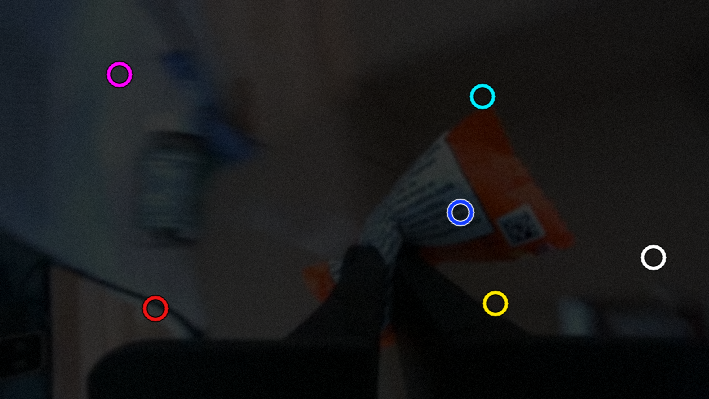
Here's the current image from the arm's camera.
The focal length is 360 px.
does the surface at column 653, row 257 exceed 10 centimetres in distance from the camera Yes.
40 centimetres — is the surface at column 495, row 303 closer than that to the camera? Yes.
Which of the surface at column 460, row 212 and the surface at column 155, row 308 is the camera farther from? The surface at column 155, row 308, I'd say.
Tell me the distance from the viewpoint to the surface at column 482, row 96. Its depth is about 25.7 centimetres.
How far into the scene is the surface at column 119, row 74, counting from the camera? About 41.8 centimetres.
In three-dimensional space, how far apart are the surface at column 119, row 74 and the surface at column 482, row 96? Somewhere around 40.7 centimetres.
